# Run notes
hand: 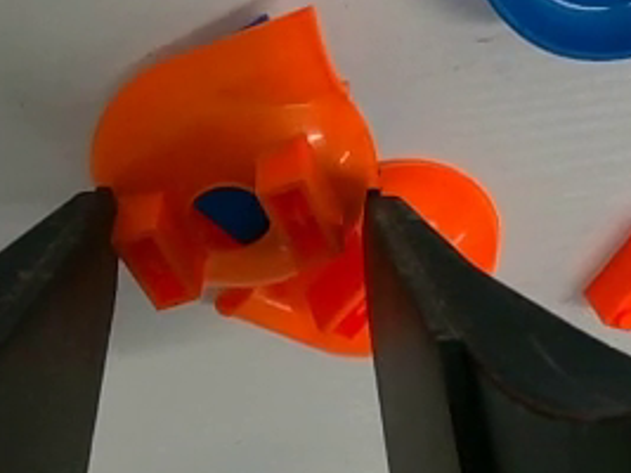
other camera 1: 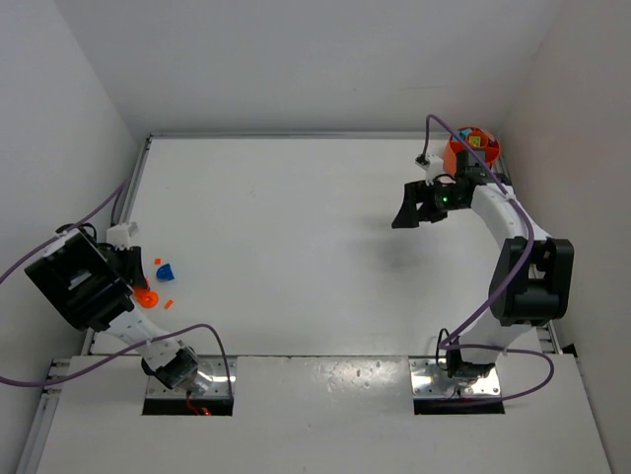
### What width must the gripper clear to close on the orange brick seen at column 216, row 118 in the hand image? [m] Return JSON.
{"answer_m": 0.040}

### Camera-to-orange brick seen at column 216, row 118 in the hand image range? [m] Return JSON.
{"answer_m": 0.139}

